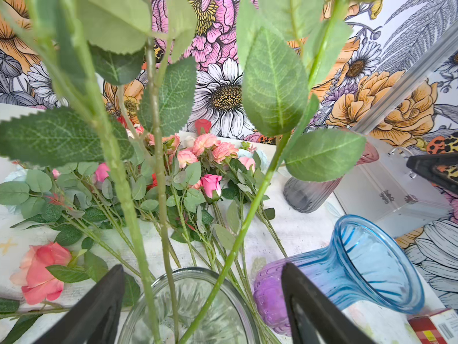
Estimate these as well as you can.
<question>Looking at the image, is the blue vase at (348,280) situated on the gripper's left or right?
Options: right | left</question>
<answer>right</answer>
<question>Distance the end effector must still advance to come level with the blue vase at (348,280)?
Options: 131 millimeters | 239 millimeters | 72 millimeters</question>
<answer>72 millimeters</answer>
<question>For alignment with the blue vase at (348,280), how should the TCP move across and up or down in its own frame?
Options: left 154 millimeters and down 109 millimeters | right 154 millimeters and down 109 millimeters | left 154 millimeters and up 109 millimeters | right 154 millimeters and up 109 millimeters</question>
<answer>right 154 millimeters and down 109 millimeters</answer>
